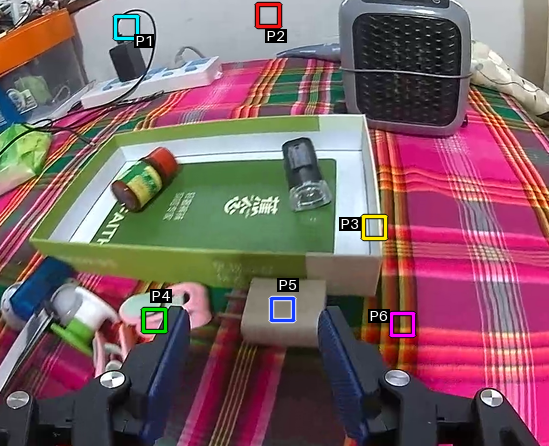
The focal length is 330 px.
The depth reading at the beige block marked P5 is 156 mm.
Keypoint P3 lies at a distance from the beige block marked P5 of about 71 mm.
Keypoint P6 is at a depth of 160 mm.
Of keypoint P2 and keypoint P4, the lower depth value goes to keypoint P4.
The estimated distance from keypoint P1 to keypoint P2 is 320 mm.
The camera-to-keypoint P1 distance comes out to 595 mm.
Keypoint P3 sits 184 mm from the camera.
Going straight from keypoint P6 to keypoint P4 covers 131 mm.
